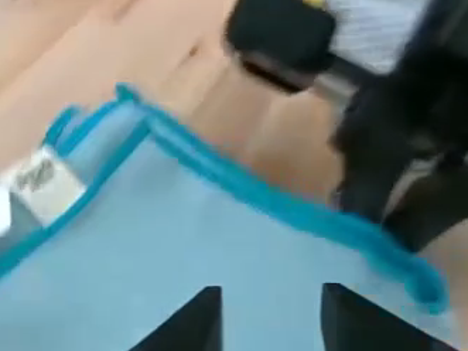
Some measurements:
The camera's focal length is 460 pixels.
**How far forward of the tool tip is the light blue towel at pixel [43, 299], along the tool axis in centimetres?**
~6.8 cm

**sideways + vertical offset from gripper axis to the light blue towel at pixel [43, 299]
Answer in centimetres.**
left: 8.6 cm, down: 3.6 cm

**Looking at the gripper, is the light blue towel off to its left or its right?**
left

